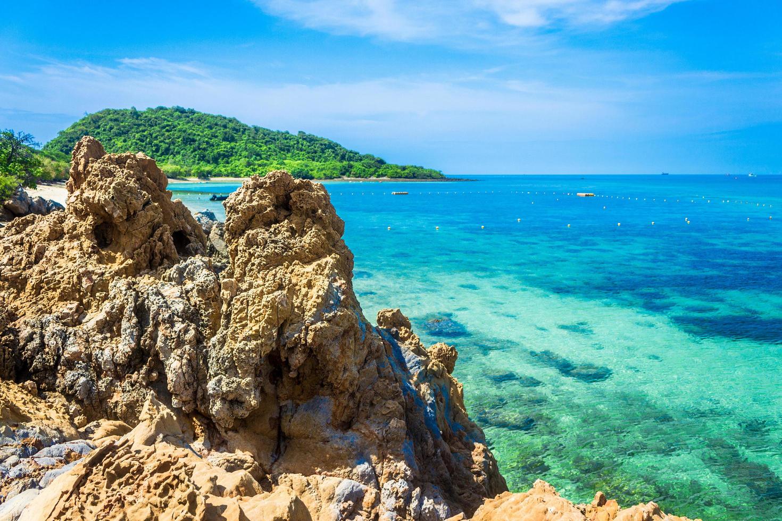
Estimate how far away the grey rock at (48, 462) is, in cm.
510.5
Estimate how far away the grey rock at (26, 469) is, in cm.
485.9
